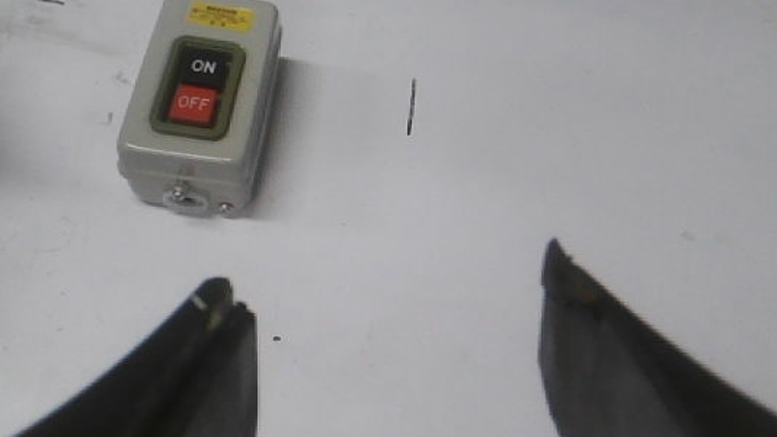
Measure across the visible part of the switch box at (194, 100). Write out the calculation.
True size ≈ 6.1 cm
Edges: (134, 88), (268, 116)
Apparent size = √((268 - 134)² + (116 - 88)²) = 137 px
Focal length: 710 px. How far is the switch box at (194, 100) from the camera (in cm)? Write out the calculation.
Depth = focal length × true size / apparent size = 710 × 6.1 / 137 = 31.6 cm
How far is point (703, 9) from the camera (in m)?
0.463
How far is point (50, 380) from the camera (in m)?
0.297
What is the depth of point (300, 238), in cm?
34.4
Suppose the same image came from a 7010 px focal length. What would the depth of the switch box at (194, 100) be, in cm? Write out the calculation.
Depth = focal length × true size / apparent size = 7010 × 6.1 / 137 = 312.1 cm
